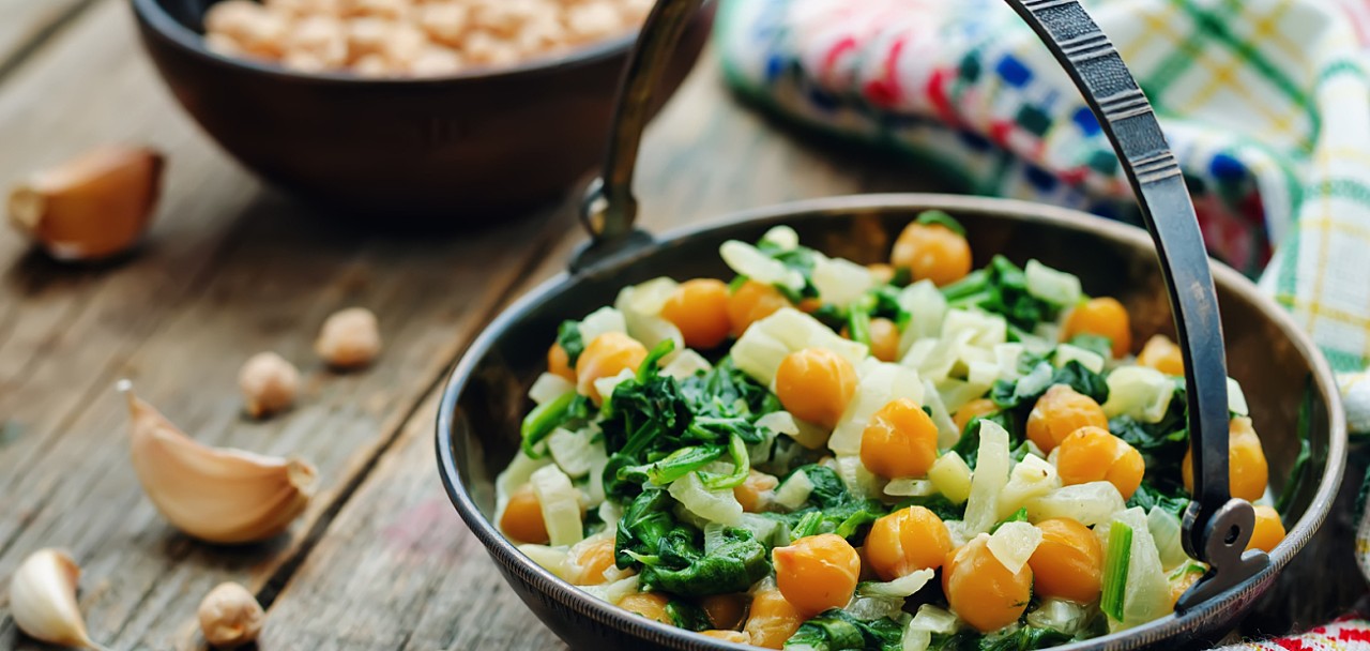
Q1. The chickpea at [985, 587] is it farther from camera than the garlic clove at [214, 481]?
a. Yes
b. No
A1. b.

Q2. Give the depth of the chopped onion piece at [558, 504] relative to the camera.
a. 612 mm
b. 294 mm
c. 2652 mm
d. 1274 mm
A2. b.

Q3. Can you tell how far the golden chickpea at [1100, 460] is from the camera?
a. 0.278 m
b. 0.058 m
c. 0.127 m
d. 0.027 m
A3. a.

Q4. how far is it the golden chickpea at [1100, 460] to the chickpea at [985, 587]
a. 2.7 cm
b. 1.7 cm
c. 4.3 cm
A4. a.

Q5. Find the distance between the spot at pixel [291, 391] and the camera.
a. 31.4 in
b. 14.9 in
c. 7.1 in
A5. b.

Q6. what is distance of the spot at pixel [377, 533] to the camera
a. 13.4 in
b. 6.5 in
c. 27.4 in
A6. a.

